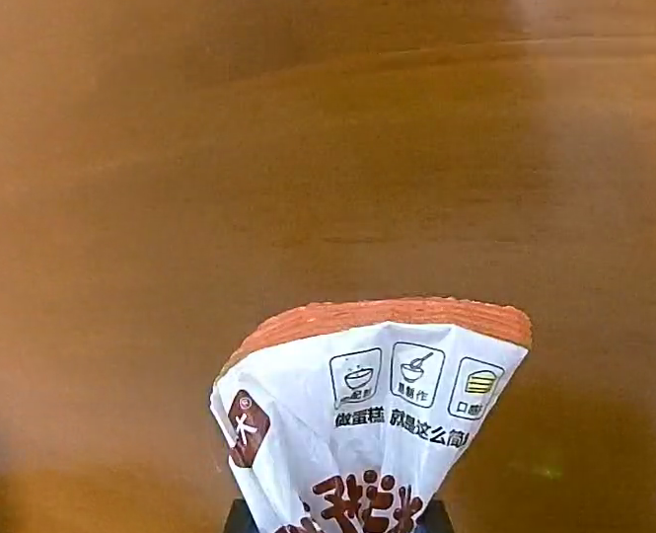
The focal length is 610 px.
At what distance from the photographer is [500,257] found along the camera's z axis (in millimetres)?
212

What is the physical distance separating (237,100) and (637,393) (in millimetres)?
215

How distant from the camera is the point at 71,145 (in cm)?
33.3

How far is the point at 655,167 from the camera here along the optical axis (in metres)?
0.20

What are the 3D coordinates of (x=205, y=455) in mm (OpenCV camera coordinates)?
(-51, 76, 239)

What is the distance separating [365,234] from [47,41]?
300 millimetres

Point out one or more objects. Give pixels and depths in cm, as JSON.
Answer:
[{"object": "crumpled white wrapper", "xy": [352, 482], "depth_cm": 10.5}]

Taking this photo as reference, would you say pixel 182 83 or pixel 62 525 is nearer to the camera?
pixel 62 525

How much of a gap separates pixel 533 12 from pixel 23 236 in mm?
294

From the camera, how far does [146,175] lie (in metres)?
0.30

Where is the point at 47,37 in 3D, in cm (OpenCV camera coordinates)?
(-19.8, -17.2, 38.8)

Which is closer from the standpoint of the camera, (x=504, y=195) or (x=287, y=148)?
(x=504, y=195)

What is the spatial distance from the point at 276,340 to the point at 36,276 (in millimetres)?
253

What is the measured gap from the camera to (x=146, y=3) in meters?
0.34

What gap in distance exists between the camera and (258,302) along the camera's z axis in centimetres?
24.8

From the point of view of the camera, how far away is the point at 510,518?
0.18 metres

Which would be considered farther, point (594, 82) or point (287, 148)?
point (287, 148)

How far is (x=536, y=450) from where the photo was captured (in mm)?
187
